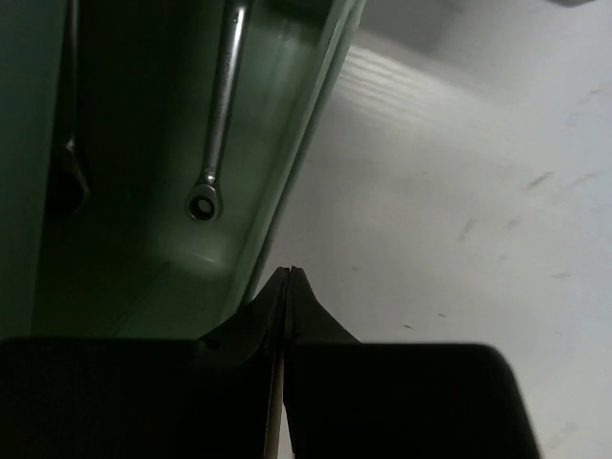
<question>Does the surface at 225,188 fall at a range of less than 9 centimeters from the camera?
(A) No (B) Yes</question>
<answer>(A)</answer>
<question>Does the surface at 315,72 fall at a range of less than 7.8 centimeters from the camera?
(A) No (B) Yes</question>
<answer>(A)</answer>
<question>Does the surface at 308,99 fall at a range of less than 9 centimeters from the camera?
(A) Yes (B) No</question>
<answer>(B)</answer>
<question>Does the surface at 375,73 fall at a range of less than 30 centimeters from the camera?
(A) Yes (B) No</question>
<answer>(A)</answer>
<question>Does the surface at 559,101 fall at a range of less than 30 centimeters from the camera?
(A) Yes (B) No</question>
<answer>(A)</answer>
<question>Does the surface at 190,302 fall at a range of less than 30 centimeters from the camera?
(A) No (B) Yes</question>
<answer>(B)</answer>
